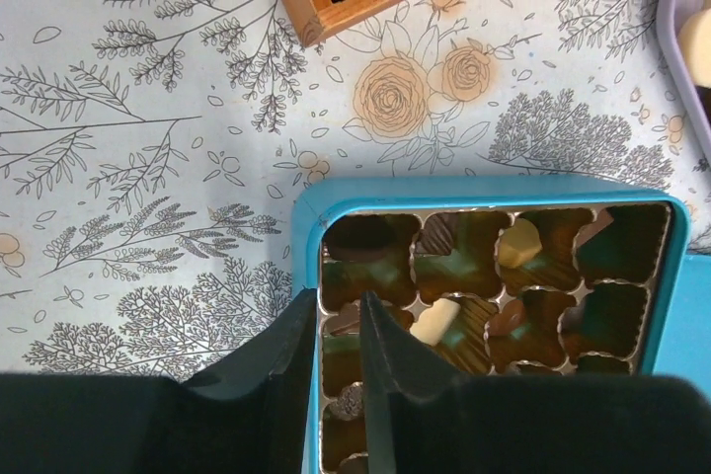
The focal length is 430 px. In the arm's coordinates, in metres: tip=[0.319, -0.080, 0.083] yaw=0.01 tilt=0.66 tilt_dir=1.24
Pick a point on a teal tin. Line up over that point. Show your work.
Teal tin: pixel (700, 348)
Spot straight below the gripper: (316, 262)
Error right in the image ≈ 0.287 m
Error up in the image ≈ -0.096 m
Image right, in the arm's axes = (cos(yaw), sin(yaw)) = (cos(0.01), sin(0.01)) = (1.000, 0.010)
Image up, in the arm's axes = (-sin(yaw), cos(yaw)) = (-0.010, 1.000)
Move = error right × image right + error up × image up = 0.287 × (1.000, 0.010) + (-0.096) × (-0.010, 1.000) = (0.288, -0.093) m
Target = tip + move = (0.319, -0.080) + (0.288, -0.093) = (0.607, -0.173) m
Distance to move = √(0.288² + (-0.093)²) = 0.303 m
Lined up before the move (within 0.02 m)? 0.303 ≥ 0.02, so no
